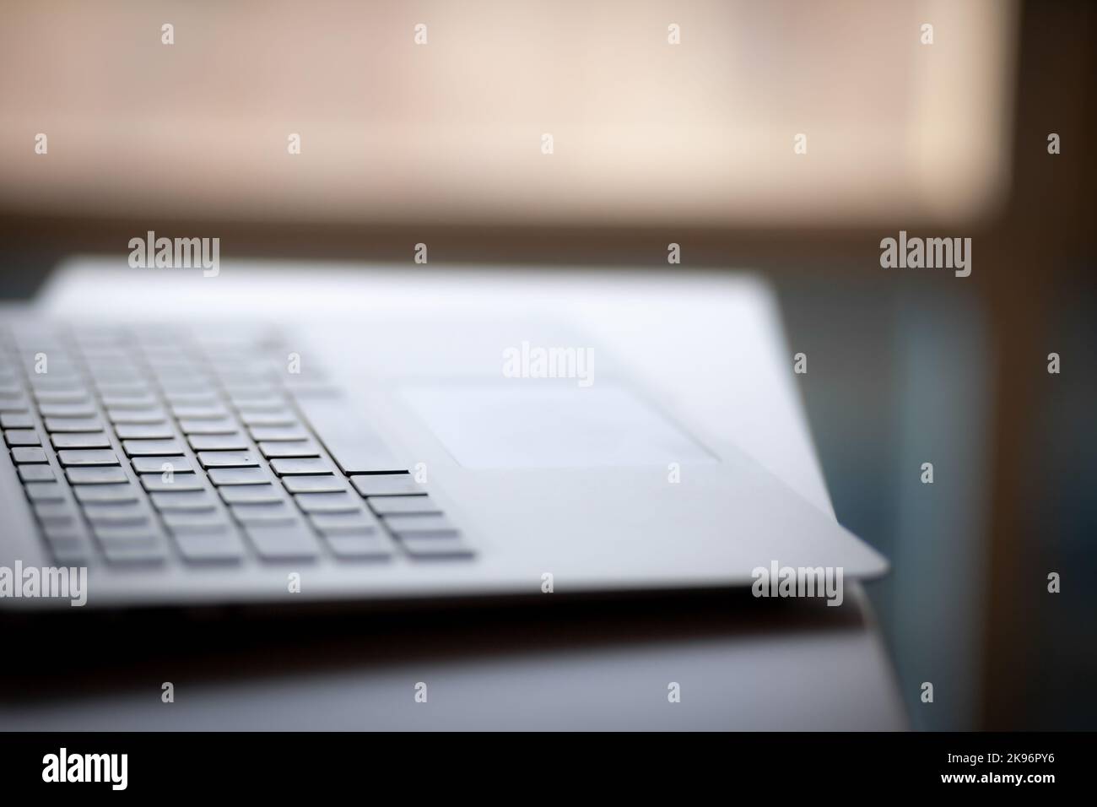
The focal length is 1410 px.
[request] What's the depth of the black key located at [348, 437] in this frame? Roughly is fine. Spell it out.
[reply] Forty centimetres.
